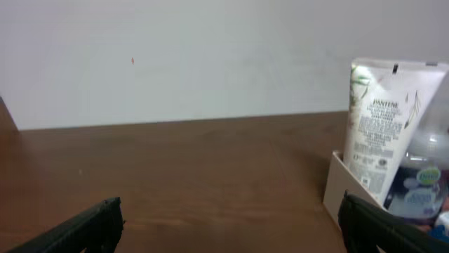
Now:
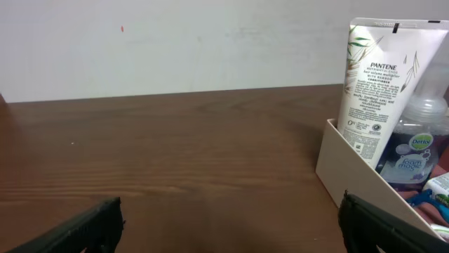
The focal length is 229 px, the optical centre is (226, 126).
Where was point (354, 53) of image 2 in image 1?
[357, 90]
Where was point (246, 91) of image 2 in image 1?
[251, 118]
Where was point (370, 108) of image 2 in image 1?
[374, 144]
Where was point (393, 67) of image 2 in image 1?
[395, 105]
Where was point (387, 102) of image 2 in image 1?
[392, 139]
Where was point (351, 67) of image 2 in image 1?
[354, 104]
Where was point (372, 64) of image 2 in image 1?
[374, 102]
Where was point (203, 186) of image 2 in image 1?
[209, 219]
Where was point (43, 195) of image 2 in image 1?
[48, 227]
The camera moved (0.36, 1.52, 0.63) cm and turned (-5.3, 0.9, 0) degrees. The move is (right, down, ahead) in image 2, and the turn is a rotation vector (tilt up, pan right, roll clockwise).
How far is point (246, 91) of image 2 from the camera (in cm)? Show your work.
In image 1: (251, 118)
Lens distortion: small
With the camera's turn undone = (251, 118) rotated by (5.3, -0.9, 0) degrees = (248, 97)
Shift in y = 97 - 91 = 6 px, too small to triangulate
Depth by eye ≈ 60.7 cm
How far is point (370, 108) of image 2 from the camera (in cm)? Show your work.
In image 1: (374, 144)
Lens distortion: small
With the camera's turn undone = (374, 144) rotated by (5.3, -0.9, 0) degrees = (369, 123)
Shift in y = 123 - 108 = 15 px
Pixels from centre = 123 - 126 = -3 px
Depth = (focal length * move down - pixels from centre * move ahead) / shift = (229 * 1.52 - (-3) * 0.63) / 15 = (348.08 - (-1.89)) / 15 = 349.97 / 15 = 23.3 cm
